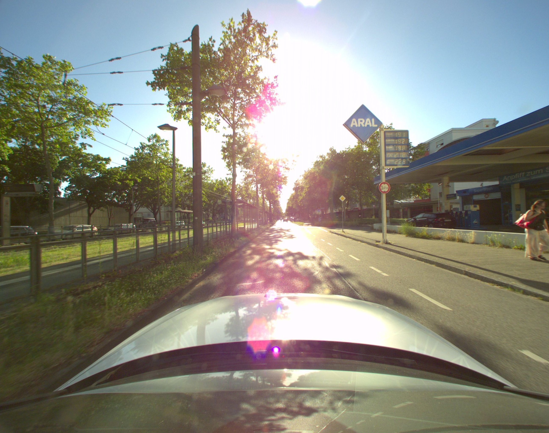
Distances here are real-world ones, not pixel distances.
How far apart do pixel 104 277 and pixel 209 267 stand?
92.4 inches

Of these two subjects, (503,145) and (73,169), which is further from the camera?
(73,169)

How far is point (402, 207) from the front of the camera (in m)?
54.8

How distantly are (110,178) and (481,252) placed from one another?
136 feet

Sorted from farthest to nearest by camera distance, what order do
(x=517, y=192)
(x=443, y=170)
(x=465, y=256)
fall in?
1. (x=517, y=192)
2. (x=443, y=170)
3. (x=465, y=256)

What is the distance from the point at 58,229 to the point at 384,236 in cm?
2118

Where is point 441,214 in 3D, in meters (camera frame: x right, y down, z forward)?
(12.40, -0.03, 15.59)

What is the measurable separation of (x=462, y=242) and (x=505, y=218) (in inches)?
658

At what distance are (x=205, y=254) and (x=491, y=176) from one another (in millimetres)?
26062

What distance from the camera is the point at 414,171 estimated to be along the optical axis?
16.3 m

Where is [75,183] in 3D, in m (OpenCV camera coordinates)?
(-28.05, -4.33, 28.40)

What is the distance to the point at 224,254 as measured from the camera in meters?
7.66

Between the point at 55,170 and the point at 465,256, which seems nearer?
the point at 465,256

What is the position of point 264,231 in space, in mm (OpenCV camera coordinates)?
(-1602, 1761, 23044)

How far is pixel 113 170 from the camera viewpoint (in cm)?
3281

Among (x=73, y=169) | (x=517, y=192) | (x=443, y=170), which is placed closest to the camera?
(x=443, y=170)

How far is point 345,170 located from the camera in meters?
37.5

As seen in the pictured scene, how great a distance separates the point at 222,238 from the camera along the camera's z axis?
12238 millimetres

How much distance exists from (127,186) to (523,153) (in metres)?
45.5

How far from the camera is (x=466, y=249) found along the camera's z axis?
778 cm

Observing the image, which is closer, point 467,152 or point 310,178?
point 467,152

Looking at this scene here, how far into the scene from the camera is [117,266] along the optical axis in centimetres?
457

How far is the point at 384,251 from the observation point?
8.94 meters
